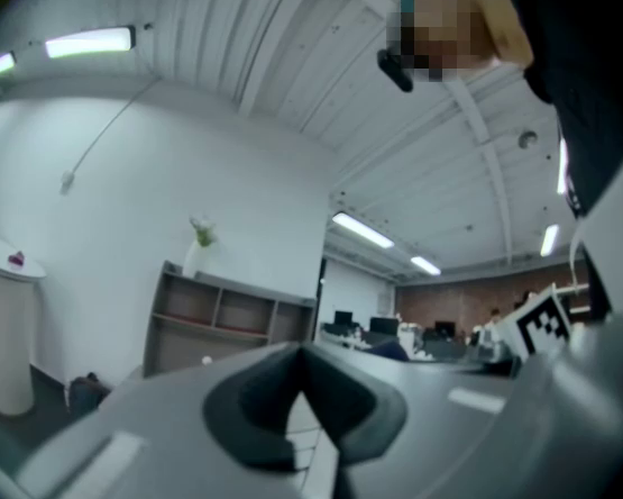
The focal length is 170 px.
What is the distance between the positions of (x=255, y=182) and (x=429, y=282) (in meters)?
5.675

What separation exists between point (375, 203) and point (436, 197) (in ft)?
2.842

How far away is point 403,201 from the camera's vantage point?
7.545 feet

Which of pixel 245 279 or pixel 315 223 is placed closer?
pixel 245 279

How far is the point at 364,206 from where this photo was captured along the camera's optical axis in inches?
101.67

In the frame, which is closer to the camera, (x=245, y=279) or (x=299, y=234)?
(x=245, y=279)

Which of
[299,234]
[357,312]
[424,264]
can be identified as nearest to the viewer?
[299,234]

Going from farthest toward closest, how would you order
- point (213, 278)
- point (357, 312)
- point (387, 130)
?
point (357, 312) > point (387, 130) > point (213, 278)

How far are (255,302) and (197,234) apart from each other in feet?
1.689

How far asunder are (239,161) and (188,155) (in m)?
0.366

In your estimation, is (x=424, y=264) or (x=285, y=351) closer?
(x=285, y=351)

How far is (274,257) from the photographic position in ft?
3.557

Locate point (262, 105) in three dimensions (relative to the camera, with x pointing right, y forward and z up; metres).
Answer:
(-0.429, 1.276, 1.354)

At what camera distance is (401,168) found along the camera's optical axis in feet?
5.821

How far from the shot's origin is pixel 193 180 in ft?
2.950

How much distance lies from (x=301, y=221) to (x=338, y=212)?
103.2 centimetres

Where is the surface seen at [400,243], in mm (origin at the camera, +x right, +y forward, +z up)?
(1892, 3431, 145)

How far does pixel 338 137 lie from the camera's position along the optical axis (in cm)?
156.8

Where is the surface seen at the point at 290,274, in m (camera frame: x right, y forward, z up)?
(-0.142, 1.118, -0.170)

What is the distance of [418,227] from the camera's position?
2836 mm

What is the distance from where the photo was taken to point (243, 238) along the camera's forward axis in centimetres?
100.1

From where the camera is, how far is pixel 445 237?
2916mm

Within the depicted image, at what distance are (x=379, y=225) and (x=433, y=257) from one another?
218.6 cm
